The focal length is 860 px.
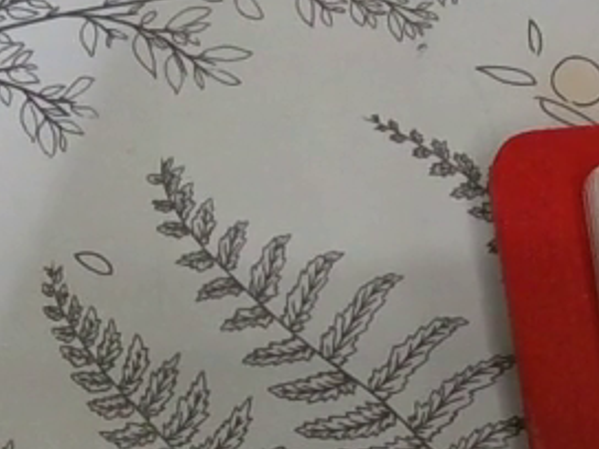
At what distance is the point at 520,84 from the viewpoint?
11.6 cm

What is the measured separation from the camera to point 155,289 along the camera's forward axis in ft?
0.36

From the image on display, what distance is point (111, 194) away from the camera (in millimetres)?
113

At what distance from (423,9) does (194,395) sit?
6.0cm

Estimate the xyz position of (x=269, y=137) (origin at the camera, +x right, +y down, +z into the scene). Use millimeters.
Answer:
(-4, -11, 115)

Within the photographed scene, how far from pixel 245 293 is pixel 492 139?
38 mm

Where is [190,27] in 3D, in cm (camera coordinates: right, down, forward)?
(-1.5, -2.6, 11.9)

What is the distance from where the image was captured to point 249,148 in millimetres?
114

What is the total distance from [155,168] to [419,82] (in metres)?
0.04

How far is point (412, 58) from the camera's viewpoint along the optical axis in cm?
11.7

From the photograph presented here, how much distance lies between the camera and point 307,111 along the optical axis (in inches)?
4.54

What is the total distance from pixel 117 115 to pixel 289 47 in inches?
0.97

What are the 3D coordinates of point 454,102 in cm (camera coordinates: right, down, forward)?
(2.1, -1.6, 11.5)

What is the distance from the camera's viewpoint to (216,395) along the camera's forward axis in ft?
0.35

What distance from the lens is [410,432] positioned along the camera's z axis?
0.10 meters

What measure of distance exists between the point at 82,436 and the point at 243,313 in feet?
0.08

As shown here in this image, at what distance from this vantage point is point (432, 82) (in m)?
0.12
